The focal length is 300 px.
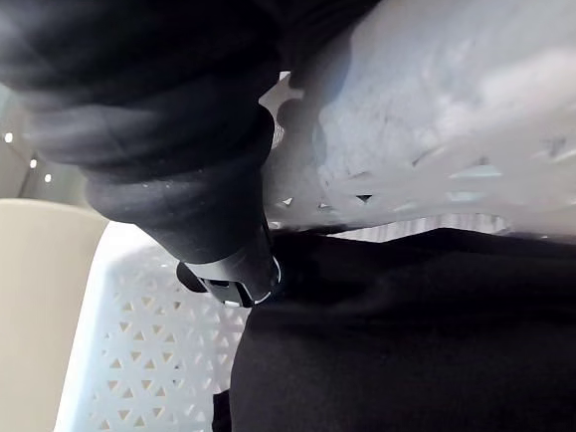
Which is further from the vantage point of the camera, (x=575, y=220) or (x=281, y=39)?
(x=575, y=220)

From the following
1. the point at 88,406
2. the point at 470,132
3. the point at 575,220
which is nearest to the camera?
the point at 470,132

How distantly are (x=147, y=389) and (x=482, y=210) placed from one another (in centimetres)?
16.3

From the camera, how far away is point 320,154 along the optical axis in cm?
7.7

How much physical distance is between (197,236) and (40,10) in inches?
1.86

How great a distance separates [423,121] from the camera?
62 mm

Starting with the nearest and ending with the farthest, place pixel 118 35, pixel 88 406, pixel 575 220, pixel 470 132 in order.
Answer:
pixel 118 35 < pixel 470 132 < pixel 575 220 < pixel 88 406

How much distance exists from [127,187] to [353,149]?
0.165ft

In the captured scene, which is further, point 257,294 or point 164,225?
point 257,294

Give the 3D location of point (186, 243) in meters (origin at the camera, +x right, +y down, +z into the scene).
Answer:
(-0.025, 0.007, 0.072)

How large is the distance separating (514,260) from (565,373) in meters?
0.035

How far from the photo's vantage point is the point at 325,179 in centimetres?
8.0

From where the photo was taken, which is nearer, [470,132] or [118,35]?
[118,35]

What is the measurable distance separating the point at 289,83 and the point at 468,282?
0.085 m

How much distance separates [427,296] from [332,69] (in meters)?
0.077

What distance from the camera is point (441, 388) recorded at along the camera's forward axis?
9.2 centimetres

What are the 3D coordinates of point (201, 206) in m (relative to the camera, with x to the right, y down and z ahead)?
(-0.019, -0.002, 0.064)

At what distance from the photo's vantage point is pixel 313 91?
7.2 cm

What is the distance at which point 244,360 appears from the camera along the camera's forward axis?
0.113 m

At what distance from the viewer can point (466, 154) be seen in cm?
6.4

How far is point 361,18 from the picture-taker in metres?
0.060

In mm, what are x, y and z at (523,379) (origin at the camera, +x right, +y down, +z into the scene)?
(70, 49, 90)

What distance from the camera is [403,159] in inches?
2.72
